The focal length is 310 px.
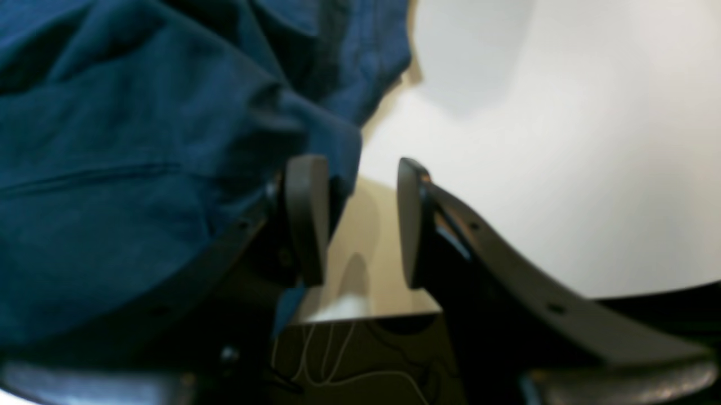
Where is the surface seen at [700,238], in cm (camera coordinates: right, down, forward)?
(19.6, 2.0, 17.5)

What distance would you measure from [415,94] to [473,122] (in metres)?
0.04

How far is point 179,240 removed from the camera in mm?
124

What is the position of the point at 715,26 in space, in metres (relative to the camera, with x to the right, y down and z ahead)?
(0.271, -0.135, 0.228)

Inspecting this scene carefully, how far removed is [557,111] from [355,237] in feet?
0.49

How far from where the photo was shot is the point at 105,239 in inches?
4.71

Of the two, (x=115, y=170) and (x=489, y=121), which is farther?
(x=489, y=121)

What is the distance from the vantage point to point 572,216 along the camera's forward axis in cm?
16.8

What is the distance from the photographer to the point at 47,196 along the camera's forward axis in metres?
0.12

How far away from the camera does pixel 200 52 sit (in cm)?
13.6

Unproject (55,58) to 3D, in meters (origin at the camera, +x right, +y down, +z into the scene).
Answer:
(-0.135, -0.064, 0.134)

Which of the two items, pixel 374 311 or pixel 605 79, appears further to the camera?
pixel 605 79

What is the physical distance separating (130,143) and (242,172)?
0.05 metres

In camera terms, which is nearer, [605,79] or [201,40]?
[201,40]

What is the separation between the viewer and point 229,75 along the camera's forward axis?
133mm

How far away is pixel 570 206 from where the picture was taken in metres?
0.17

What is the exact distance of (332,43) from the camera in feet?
0.52

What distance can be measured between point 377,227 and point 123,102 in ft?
0.42

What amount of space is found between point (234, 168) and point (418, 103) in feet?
0.35

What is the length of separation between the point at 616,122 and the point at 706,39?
125 mm

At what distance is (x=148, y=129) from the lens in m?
0.13
